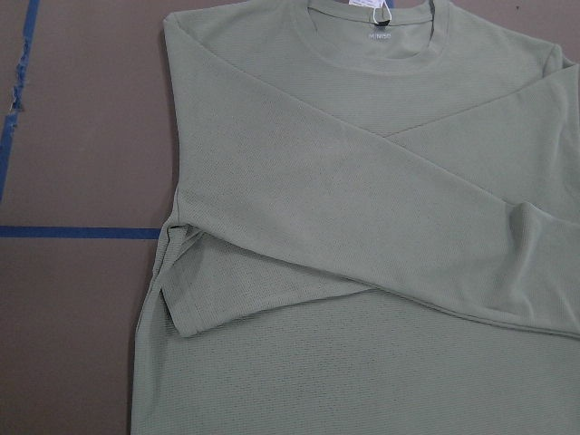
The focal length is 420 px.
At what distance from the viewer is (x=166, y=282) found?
36.9 cm

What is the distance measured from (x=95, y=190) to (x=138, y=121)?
8.0cm

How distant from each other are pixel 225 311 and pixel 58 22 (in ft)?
1.122

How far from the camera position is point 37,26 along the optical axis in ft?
1.395

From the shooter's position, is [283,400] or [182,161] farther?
[182,161]

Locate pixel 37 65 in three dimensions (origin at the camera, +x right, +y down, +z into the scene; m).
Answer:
(-0.248, -0.152, 0.412)

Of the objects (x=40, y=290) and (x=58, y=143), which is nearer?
(x=40, y=290)

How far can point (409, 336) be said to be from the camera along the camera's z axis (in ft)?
1.290

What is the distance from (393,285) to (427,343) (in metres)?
0.062

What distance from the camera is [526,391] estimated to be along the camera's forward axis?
39.6 cm

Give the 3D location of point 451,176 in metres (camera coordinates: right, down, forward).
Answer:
(0.175, -0.047, 0.457)

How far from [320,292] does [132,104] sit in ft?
0.852

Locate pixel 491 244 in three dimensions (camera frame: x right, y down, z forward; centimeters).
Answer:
(20.9, 2.5, 43.8)

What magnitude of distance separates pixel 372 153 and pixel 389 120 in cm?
4.9

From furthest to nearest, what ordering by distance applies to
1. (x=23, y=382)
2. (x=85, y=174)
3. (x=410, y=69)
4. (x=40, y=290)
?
(x=410, y=69), (x=85, y=174), (x=40, y=290), (x=23, y=382)

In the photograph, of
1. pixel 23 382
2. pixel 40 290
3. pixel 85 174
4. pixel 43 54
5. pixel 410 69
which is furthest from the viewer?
pixel 410 69

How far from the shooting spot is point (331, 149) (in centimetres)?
44.1

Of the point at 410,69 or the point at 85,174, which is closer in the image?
the point at 85,174

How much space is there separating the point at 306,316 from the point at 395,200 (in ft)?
0.500

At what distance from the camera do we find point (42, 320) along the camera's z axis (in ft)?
1.128

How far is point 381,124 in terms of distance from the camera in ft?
1.518

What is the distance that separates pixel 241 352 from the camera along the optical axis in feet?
1.190

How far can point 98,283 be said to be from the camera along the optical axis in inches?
14.20
